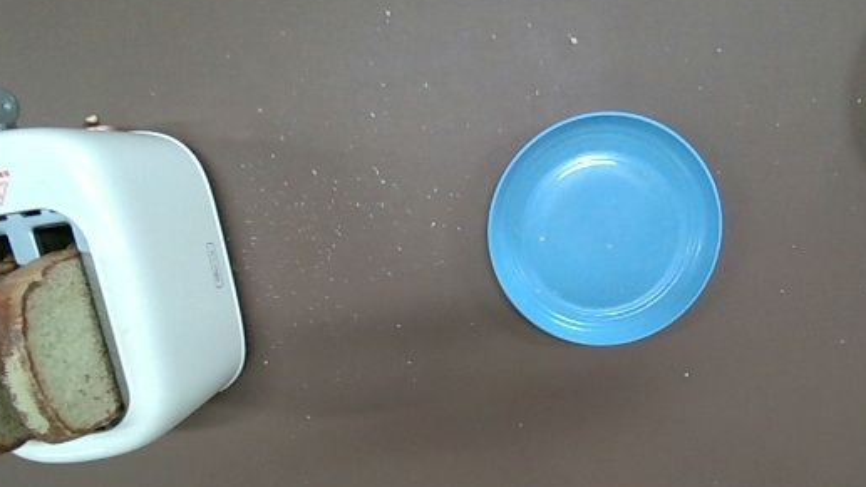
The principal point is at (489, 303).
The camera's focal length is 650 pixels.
**Question:** What is the camera-relative position of the white toaster, in metres, with the axes x right, y down, z forward?
**Answer:** -0.238, -0.070, 0.421

**Question:** Measured from the camera, what are the coordinates of the bread slice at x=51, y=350 along x right, y down, z forward? Please use metres.
**Answer:** -0.253, 0.027, 0.372

